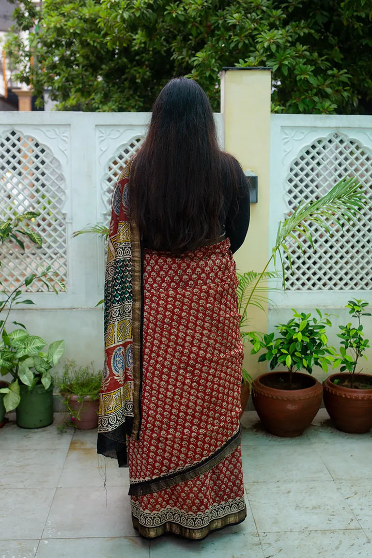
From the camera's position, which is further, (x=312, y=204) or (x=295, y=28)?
(x=295, y=28)

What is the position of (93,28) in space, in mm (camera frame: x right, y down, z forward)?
(-938, -2547, 6078)

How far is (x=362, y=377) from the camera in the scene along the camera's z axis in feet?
12.5

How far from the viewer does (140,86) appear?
6234 millimetres

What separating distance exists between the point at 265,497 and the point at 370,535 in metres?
0.53

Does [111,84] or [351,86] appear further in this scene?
[111,84]

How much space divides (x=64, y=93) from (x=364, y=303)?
4.68 m

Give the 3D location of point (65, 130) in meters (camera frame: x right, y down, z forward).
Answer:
(-0.75, -0.92, 3.71)

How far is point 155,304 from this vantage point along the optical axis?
7.60 ft

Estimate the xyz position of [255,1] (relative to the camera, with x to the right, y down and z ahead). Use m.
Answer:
(0.56, -2.25, 4.85)

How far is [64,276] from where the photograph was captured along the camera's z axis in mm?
3863

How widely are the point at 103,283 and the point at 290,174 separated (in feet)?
4.55

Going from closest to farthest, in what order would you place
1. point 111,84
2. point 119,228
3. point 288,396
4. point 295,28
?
point 119,228, point 288,396, point 295,28, point 111,84

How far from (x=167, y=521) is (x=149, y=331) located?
2.74 ft

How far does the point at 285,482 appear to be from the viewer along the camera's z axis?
303 cm

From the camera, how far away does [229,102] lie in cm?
367

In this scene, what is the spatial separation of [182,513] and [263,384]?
1348mm

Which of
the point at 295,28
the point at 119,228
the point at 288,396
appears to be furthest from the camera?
the point at 295,28

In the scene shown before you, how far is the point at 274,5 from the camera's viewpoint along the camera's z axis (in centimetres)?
516

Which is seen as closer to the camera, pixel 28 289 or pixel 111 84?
pixel 28 289

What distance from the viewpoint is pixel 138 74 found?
19.6 ft

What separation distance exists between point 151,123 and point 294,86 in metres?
3.16

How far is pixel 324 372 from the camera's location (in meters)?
4.00
